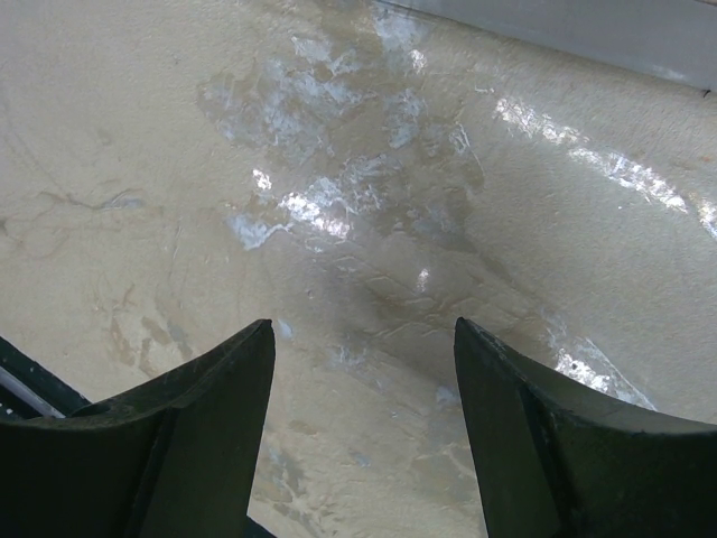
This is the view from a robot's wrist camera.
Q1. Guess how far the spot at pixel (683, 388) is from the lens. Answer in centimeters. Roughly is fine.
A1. About 16 centimeters.

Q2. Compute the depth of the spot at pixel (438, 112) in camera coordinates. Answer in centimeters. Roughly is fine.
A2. About 16 centimeters.

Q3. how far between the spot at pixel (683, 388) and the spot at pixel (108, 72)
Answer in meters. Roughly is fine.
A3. About 0.27 meters.

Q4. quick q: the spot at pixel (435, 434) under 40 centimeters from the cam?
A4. Yes.

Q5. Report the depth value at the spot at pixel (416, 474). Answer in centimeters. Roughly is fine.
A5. About 20 centimeters.

